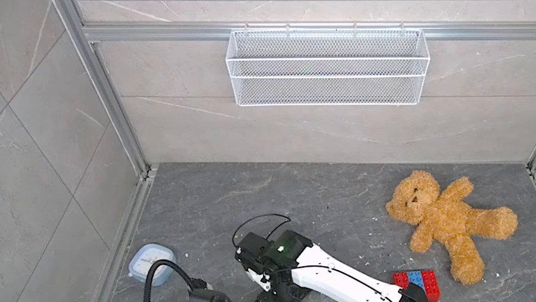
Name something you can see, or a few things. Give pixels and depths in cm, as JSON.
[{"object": "white wire mesh basket", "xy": [384, 72], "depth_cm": 90.0}]
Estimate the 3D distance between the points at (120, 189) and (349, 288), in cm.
82.2
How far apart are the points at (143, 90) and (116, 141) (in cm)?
17.0
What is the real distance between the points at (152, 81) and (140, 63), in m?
0.055
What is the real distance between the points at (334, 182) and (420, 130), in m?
0.286
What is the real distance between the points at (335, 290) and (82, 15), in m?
0.821
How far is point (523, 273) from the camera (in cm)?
100.7
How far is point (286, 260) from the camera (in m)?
0.690
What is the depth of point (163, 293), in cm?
96.9
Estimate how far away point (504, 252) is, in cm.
104.8
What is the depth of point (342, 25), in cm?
91.7
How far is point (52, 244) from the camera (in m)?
0.855
